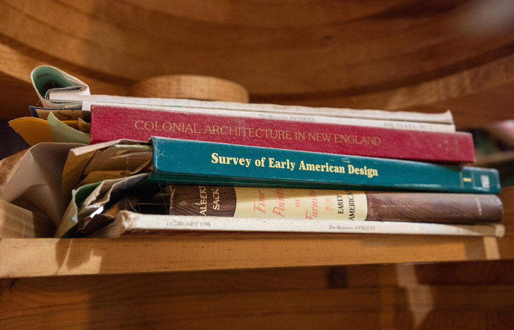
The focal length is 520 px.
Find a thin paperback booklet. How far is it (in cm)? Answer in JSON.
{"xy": [280, 226], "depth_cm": 36.7}
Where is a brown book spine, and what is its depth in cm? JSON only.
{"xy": [334, 205], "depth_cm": 39.5}
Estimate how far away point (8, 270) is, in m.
0.312
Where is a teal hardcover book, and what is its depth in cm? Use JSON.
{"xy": [306, 170], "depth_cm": 38.4}
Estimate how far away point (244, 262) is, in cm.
36.7
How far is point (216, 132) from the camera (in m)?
0.384
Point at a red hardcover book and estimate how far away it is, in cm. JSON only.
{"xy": [280, 133], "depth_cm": 40.1}
